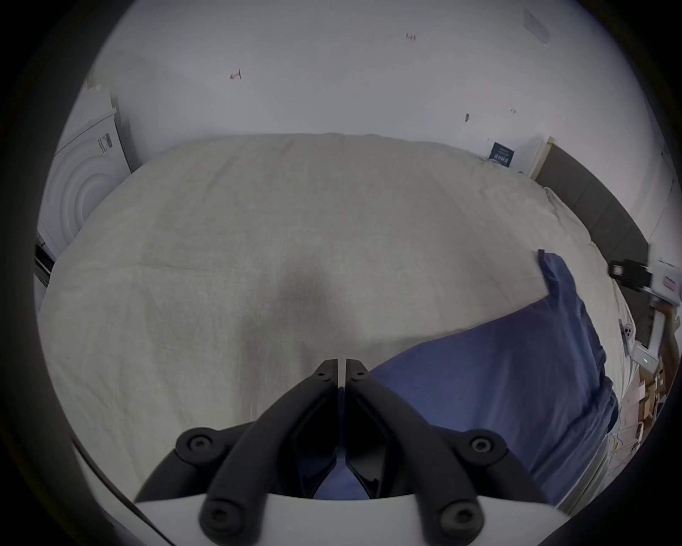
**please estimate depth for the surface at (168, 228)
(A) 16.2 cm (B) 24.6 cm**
B

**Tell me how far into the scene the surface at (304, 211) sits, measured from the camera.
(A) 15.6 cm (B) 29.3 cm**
B

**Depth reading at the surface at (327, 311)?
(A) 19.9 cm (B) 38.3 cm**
A

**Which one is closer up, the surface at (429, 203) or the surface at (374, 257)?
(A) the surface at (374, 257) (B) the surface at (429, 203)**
A

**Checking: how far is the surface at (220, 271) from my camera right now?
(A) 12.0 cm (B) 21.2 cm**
B

